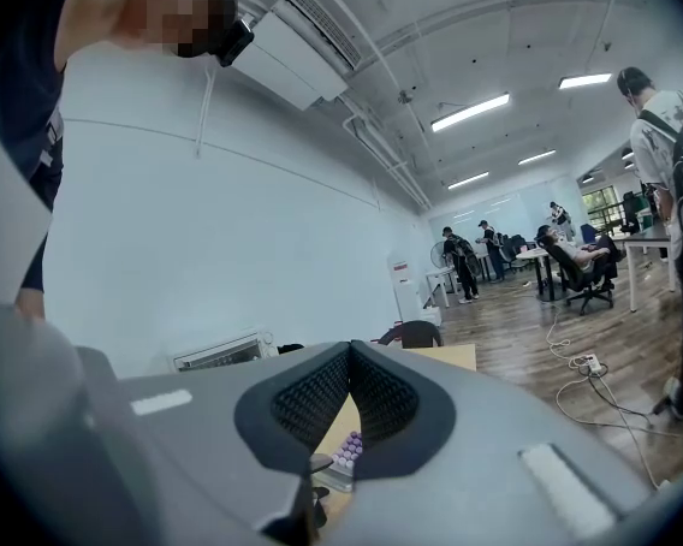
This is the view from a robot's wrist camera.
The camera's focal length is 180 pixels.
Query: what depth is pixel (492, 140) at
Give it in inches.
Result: 124.0 in
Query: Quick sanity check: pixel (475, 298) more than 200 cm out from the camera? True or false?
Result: True
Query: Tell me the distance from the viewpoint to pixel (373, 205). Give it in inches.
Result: 106.6 in
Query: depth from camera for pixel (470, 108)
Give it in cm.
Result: 147.9 cm
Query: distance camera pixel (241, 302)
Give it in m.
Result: 0.936 m
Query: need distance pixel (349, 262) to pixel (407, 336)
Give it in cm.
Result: 89.6 cm
